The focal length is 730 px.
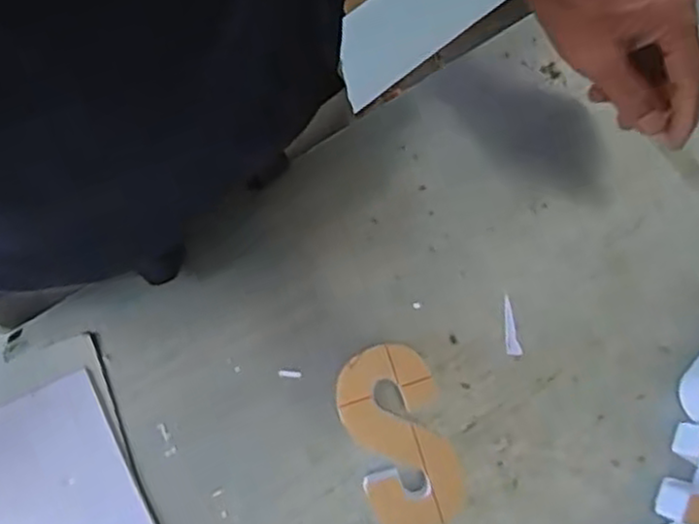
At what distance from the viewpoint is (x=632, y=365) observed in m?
0.50

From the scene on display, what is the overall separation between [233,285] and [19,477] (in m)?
0.18

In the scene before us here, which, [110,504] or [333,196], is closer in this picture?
[110,504]

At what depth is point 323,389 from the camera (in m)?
0.50

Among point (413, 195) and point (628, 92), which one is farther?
point (413, 195)

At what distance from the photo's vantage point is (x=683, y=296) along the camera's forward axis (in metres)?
0.51

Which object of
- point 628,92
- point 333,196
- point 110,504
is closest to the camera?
point 628,92

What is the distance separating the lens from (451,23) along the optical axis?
1364mm

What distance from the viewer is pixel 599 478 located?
490 mm

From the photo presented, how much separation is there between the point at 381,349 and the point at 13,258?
0.728ft

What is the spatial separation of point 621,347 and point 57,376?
384mm

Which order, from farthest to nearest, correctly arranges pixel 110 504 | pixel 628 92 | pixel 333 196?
1. pixel 333 196
2. pixel 110 504
3. pixel 628 92

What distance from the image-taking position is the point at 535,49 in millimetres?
537

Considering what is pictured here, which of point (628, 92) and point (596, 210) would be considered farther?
point (596, 210)

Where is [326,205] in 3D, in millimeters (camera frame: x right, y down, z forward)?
(-17, -42, 529)

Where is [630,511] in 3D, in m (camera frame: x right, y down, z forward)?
(0.186, 0.165, 0.487)

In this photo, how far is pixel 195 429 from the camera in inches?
19.53

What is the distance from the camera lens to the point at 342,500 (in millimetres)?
485

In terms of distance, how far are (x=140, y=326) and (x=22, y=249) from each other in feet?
0.60

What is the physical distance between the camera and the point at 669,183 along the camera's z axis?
1.711ft

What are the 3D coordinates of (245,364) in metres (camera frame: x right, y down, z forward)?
(-0.071, 0.070, 0.504)

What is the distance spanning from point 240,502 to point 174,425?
0.07 m

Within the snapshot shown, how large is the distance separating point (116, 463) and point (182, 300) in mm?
113
